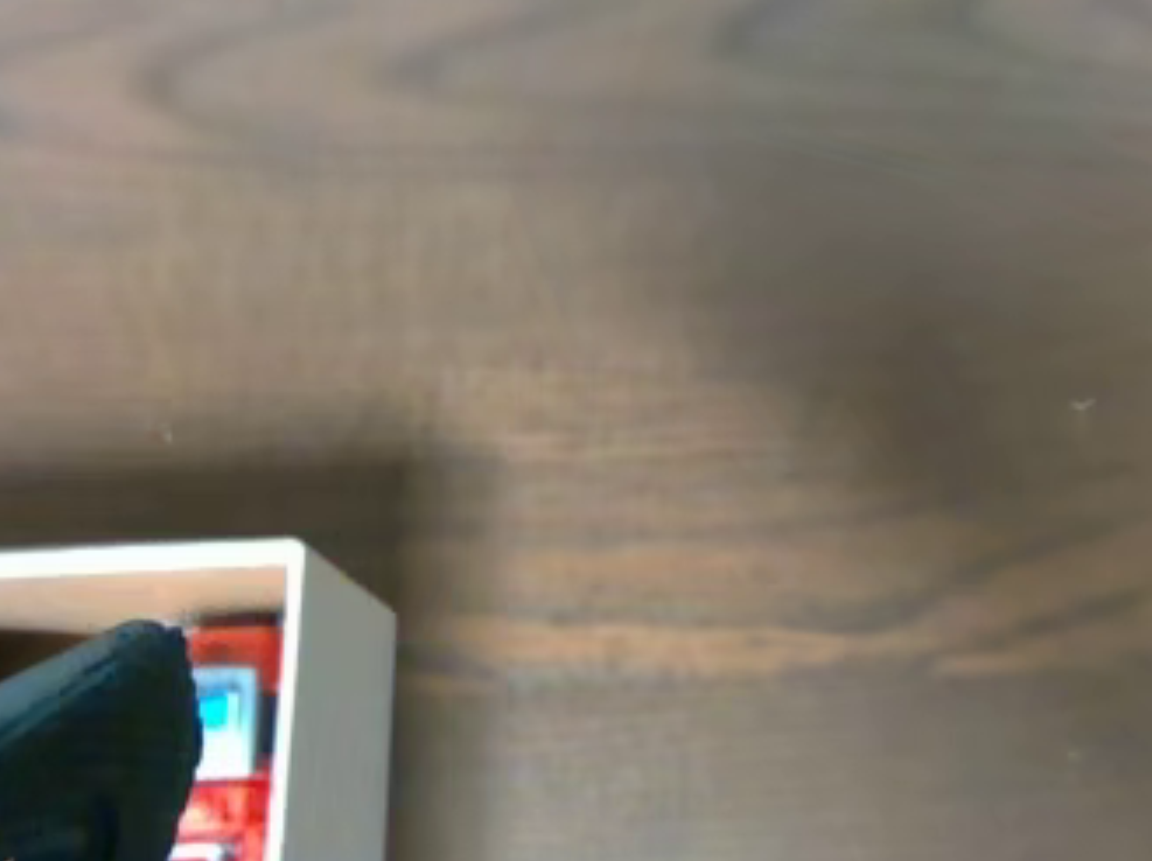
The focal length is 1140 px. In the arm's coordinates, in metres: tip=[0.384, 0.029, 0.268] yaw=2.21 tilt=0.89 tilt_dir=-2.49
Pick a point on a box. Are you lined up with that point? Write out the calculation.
Box: at (82, 586)
Spot straight below the gripper: (731, 839)
Offset right in the picture ≈ -0.168 m
Offset up in the picture ≈ 0.055 m
Picture right, in the arm's axes = (cos(yaw), sin(yaw)) = (cos(2.21), sin(2.21)) = (-0.597, 0.803)
Picture up, in the arm's axes = (-sin(yaw), cos(yaw)) = (-0.803, -0.597)
Move = offset right · picture right + offset up · picture up = -0.168 · (-0.597, 0.803) + 0.055 · (-0.803, -0.597) = (0.056, -0.168) m
New position = tip + move = (0.384, 0.029) + (0.056, -0.168) = (0.440, -0.139) m
Length of the move = √(0.056² + (-0.168)²) = 0.177 m
Lined up (within 0.02 m)? 0.177 ≥ 0.02, so no
